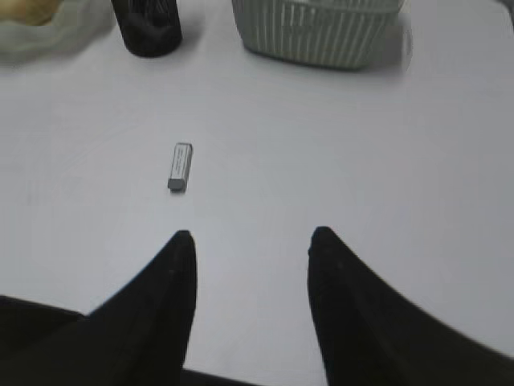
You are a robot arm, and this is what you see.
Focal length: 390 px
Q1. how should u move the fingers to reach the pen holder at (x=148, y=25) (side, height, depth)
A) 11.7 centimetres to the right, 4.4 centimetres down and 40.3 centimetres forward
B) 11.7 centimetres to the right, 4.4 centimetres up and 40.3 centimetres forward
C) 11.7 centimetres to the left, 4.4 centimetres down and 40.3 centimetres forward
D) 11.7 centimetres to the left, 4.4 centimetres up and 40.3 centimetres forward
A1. D)

